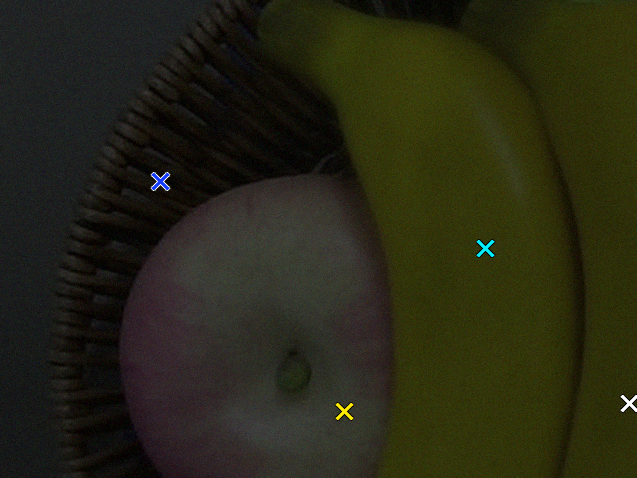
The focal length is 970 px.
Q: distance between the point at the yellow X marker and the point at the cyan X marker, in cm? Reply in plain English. Best guess: 5.5 centimetres.
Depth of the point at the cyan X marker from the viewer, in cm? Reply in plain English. Roughly 14.4 centimetres.
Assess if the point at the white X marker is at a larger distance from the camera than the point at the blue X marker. no
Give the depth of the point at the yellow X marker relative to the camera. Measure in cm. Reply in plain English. It's roughly 18.5 centimetres from the lens.
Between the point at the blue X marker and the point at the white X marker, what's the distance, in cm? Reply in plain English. Just about 15.3 centimetres.
